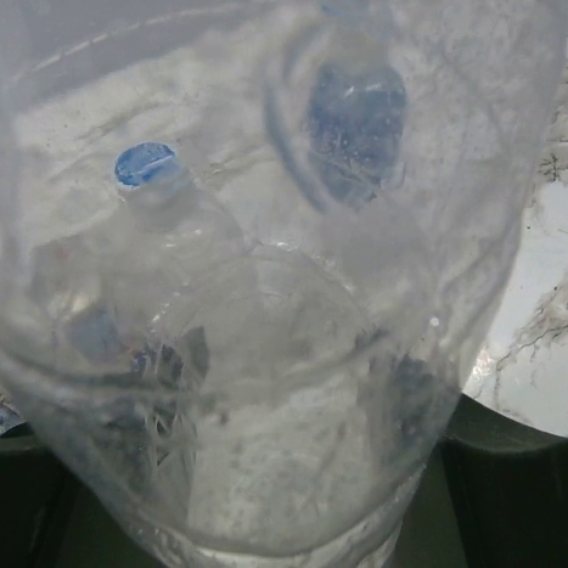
the blue cap @ (150, 159) lateral position vs fingertips: left by 6 cm
tool tip to the blue cap @ (150, 159) along axis: 8 cm
